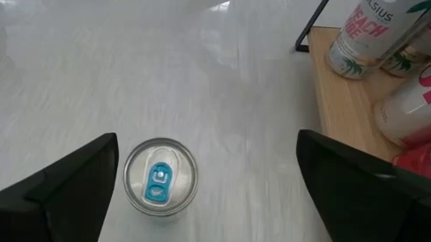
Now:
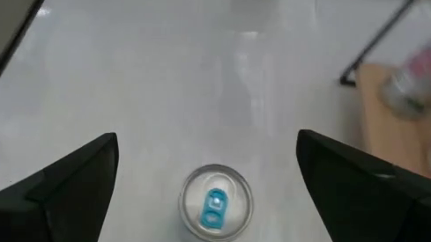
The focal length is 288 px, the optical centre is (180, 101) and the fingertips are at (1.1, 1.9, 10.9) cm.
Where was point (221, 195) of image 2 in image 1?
[165, 168]
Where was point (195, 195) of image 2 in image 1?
[138, 172]
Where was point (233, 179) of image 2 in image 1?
[177, 150]
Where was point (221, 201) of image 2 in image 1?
[165, 174]
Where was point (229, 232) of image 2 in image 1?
[175, 204]
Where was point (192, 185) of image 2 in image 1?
[135, 161]
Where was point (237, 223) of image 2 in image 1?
[184, 193]
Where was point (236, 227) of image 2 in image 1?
[183, 197]
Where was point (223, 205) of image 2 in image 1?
[167, 178]
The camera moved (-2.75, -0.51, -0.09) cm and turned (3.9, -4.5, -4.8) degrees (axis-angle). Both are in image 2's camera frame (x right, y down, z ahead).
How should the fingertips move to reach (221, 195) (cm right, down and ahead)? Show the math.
Match in image 1: (165, 168)
Lens distortion: small
With the camera's turn undone = (165, 168) rotated by (-3.9, 4.5, 4.8) degrees = (181, 188)
Shift in x = 181 - 221 = -40 px
Pixels from centre = 181 - 180 = 1 px
Depth = (focal length × move right - pixels from centre × move ahead) / shift = (288 × (-2.75) - 1 × (-0.09)) / (-40) = (-792 - (-0.09)) / (-40) = -791.91 / (-40) = 19.8 cm
Right of the camera = (x - centre x) × depth / focal length = (221 - 180) × 19.8 / 288 = 2.8 cm
Down from the camera = (y - centre y) × depth / focal length = (195 - 101) × 19.8 / 288 = 6.5 cm
Offset = (right, down, depth) - fingertips = (2.8, 6.5, 19.8) - (1.1, 1.9, 10.9) = (1.7, 4.6, 8.9) cm
Between the fingers? no
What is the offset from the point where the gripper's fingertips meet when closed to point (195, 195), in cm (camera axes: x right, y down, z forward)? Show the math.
Match in image 1: (138, 172)
Lens distortion: small
With the camera's turn undone = (138, 172) rotated by (-3.9, 4.5, 4.8) degrees = (154, 190)
Shift in x = 154 - 195 = -41 px
Pixels from centre = 154 - 180 = -26 px
Depth = (focal length × move right - pixels from centre × move ahead) / shift = (288 × (-2.75) - (-26) × (-0.09)) / (-41) = (-792 - 2.34) / (-41) = -794.34 / (-41) = 19.4 cm
Right of the camera = (x - centre x) × depth / focal length = (195 - 180) × 19.4 / 288 = 1.0 cm
Down from the camera = (y - centre y) × depth / focal length = (195 - 101) × 19.4 / 288 = 6.3 cm
Offset = (right, down, depth) - fingertips = (1.0, 6.3, 19.4) - (1.1, 1.9, 10.9) = (-0.1, 4.4, 8.5) cm
Between the fingers? no
